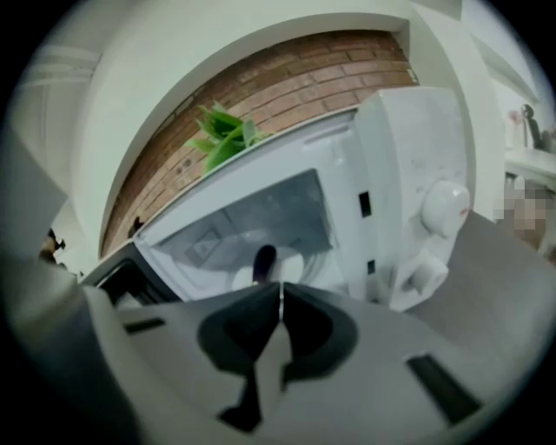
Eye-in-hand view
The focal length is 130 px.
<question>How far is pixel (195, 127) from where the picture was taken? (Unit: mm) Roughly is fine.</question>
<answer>~412 millimeters.</answer>
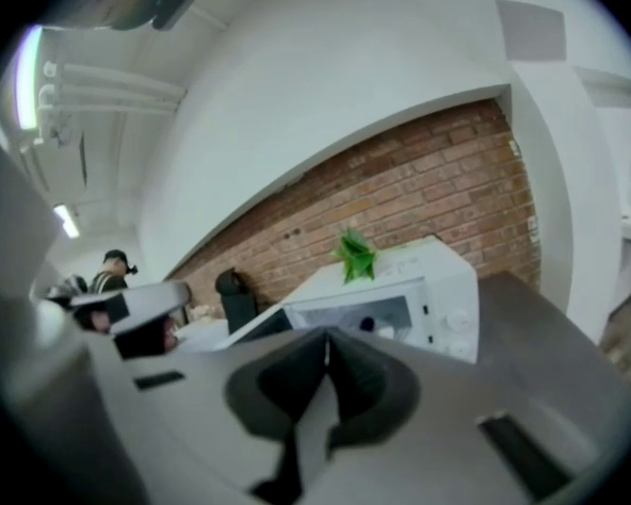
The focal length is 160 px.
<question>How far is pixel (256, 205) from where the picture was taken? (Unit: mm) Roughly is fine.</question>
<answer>~874 millimeters.</answer>
